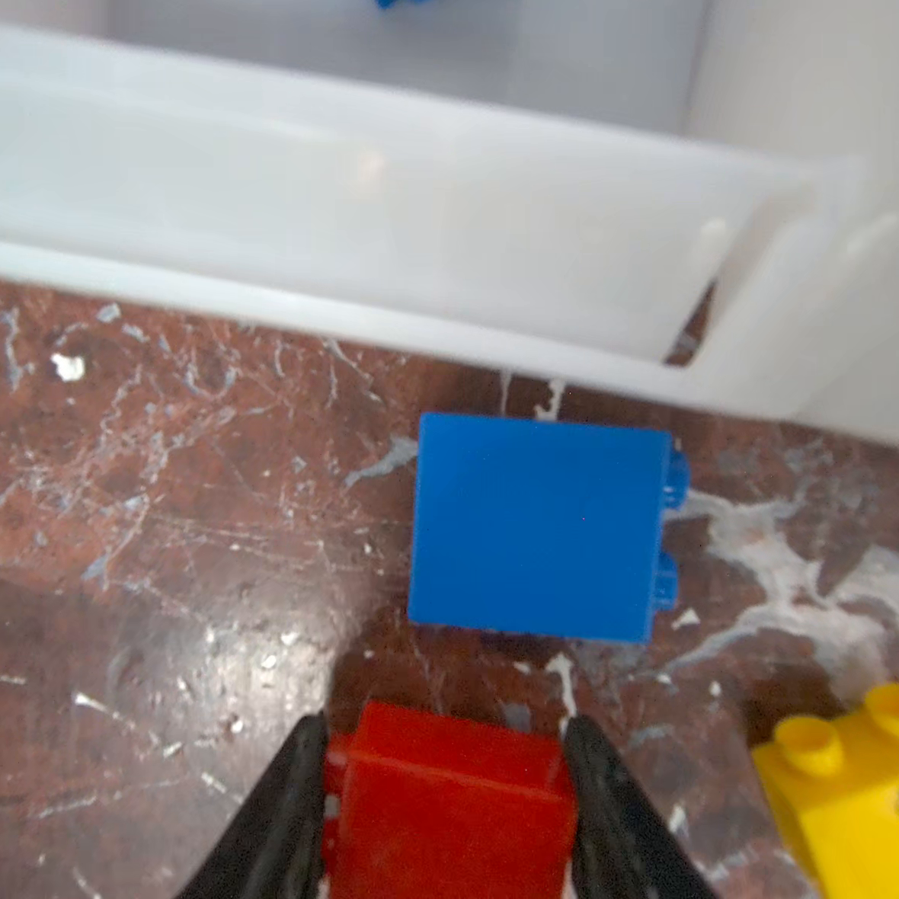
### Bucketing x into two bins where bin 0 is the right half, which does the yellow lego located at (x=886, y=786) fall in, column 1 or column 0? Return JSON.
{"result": "column 0"}

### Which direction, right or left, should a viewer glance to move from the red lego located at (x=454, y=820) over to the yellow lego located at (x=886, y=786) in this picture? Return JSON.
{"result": "right"}

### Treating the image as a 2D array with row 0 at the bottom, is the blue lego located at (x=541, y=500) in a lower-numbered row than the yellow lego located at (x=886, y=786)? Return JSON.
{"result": "no"}

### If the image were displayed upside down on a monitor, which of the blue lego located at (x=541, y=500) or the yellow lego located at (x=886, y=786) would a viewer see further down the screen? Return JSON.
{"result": "the blue lego"}

